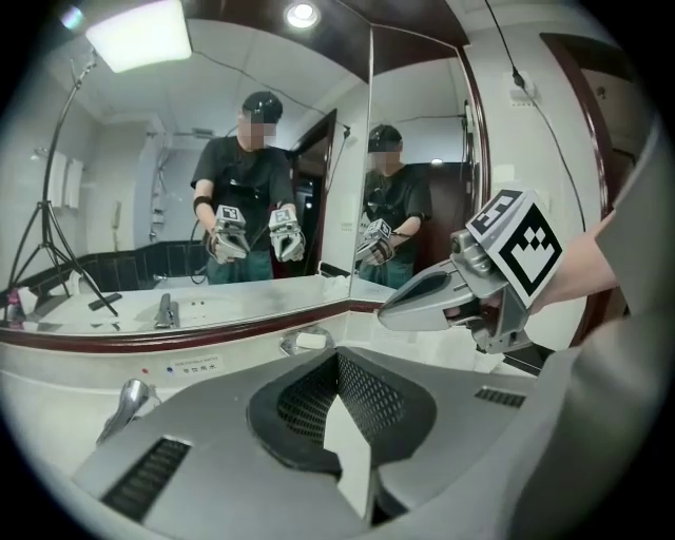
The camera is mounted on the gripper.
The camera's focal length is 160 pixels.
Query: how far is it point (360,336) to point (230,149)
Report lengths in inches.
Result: 39.7 inches.
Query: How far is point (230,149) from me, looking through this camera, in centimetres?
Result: 60.0 centimetres.
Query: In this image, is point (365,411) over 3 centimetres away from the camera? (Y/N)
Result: Y.
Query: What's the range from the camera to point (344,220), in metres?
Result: 0.836 metres.
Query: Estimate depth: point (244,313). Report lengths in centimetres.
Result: 52.5 centimetres.
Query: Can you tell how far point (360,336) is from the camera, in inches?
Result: 16.9 inches.
